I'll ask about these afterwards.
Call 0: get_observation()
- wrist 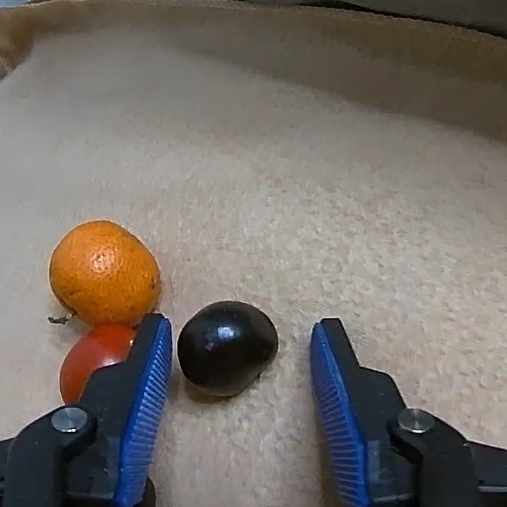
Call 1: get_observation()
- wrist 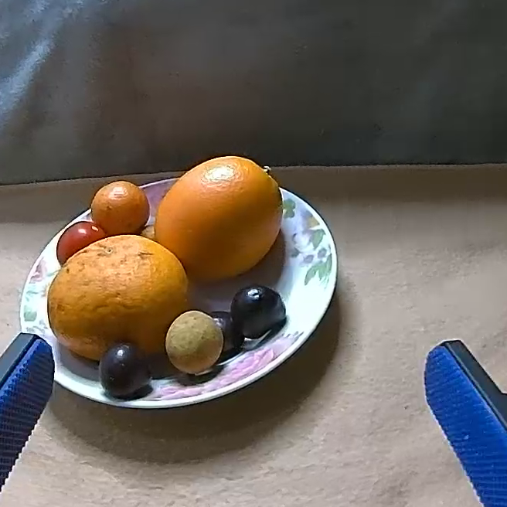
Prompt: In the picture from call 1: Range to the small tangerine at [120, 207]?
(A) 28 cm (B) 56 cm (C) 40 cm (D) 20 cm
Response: A

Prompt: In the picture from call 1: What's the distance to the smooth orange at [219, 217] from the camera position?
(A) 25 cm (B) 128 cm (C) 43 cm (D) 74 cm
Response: A

